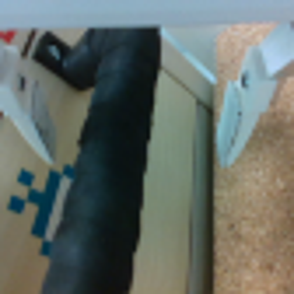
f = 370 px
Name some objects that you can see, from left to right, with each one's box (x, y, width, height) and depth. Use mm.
1. light wooden cabinet: [0, 60, 196, 234], 265 mm
2. black padded tube: [42, 28, 119, 266], 135 mm

